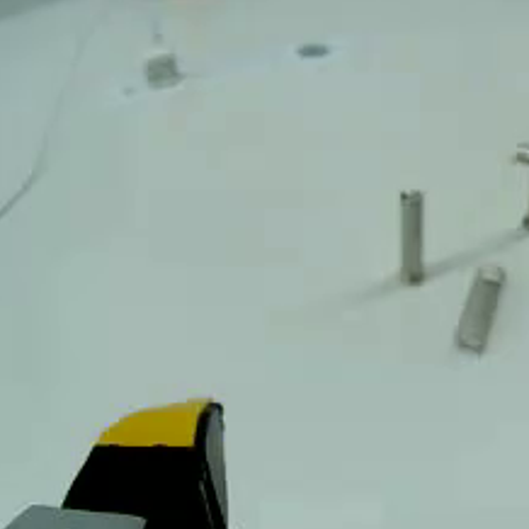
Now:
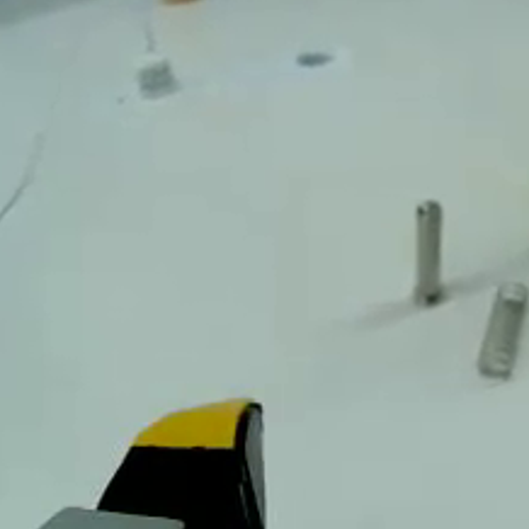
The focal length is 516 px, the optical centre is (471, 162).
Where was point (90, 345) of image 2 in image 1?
[99, 321]
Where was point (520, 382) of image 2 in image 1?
[494, 357]
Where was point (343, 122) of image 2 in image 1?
[338, 112]
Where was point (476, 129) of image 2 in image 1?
[466, 119]
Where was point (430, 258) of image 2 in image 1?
[414, 241]
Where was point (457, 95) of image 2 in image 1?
[449, 86]
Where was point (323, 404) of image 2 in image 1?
[310, 373]
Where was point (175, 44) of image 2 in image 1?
[180, 36]
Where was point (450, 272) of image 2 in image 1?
[432, 255]
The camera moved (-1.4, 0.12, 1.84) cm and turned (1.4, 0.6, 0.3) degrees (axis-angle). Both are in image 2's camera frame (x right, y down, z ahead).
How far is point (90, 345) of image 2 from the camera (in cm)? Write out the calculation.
Same point in image 1: (99, 321)
Lens distortion: too large to triangulate
Depth by eye ~ 20.1 cm
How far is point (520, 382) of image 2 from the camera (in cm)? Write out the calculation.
Same point in image 1: (494, 357)
Lens distortion: too large to triangulate
Depth by eye ~ 22.0 cm
